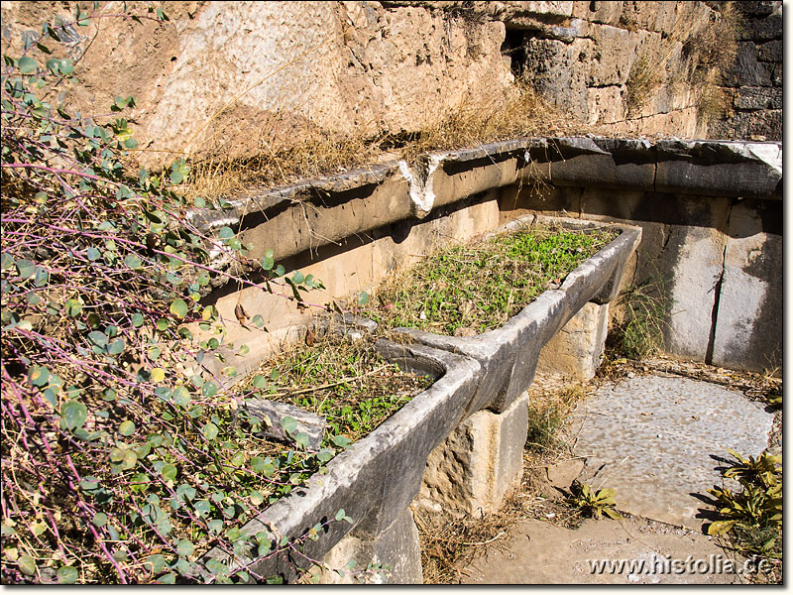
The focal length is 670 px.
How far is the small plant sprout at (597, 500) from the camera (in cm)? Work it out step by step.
Edge pixels: (568, 503), (621, 514)
Real size ≈ 25.3 cm
Size in pixels = √((621 - 568)² + (514 - 503)²) = 54 px
Distance = focal length × real size / size in pixels = 670 × 25.3 / 54 = 313.9 cm
